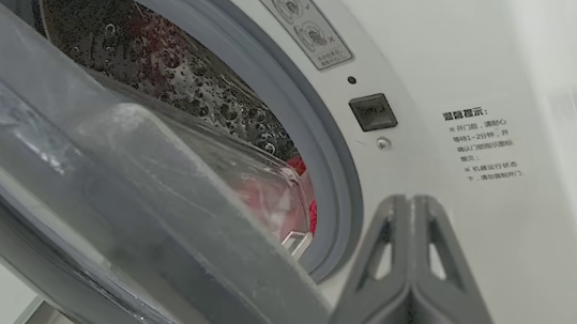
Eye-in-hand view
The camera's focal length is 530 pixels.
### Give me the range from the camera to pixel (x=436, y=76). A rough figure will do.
~0.21 m.

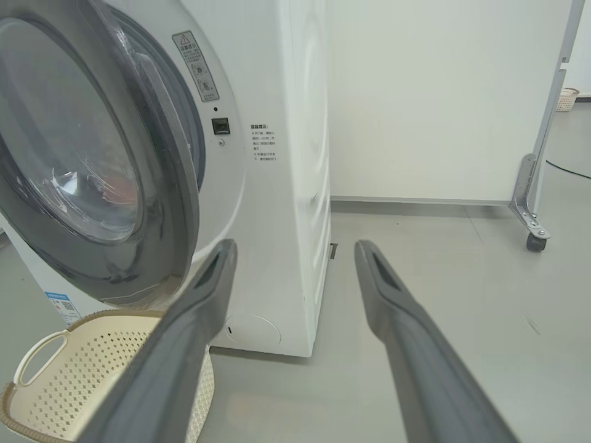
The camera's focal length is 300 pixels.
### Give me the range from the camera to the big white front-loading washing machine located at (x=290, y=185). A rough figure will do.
~0.37 m.

